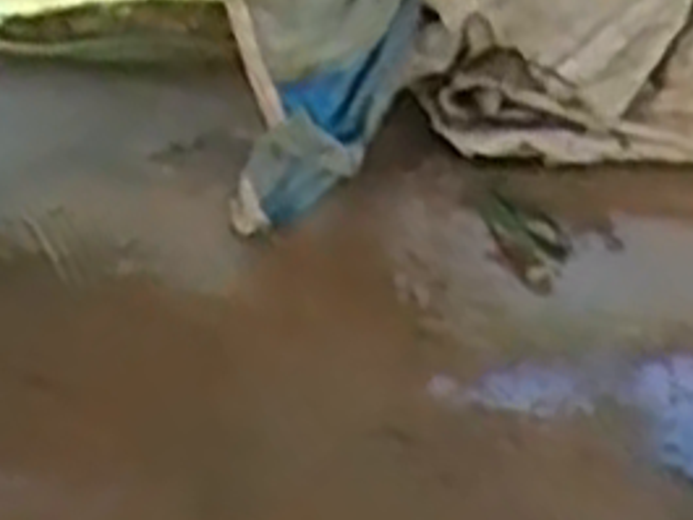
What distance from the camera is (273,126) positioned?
125.3cm

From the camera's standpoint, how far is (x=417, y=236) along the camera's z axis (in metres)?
1.31

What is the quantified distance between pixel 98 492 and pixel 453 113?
1.318 ft

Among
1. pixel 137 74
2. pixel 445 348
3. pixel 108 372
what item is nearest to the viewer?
pixel 445 348

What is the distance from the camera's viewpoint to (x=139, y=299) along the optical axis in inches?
49.54

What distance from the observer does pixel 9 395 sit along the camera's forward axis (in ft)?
4.24

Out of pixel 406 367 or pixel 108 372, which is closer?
pixel 406 367

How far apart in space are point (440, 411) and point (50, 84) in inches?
17.61

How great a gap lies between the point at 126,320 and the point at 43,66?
261 mm

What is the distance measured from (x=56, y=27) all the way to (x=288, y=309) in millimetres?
298

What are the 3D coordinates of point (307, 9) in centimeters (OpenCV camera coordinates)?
(-2.6, -16.9, 120.0)

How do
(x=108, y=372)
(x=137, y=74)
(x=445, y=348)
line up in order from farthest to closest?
1. (x=137, y=74)
2. (x=108, y=372)
3. (x=445, y=348)

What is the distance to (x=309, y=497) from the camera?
1355 mm

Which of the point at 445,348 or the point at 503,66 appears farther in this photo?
the point at 503,66

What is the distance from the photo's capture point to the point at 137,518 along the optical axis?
1436 millimetres

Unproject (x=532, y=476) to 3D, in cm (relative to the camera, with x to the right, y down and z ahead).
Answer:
(12.6, 14.8, 121.0)

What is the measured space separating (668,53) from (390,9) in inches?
9.18

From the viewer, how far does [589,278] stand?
1.23 m

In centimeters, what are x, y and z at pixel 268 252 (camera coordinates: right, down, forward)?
(-5.6, -0.6, 127.9)

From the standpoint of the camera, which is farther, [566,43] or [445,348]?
[566,43]

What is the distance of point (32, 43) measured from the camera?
4.572ft

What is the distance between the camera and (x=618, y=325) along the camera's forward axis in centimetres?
122.8

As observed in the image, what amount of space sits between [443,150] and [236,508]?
0.34 metres
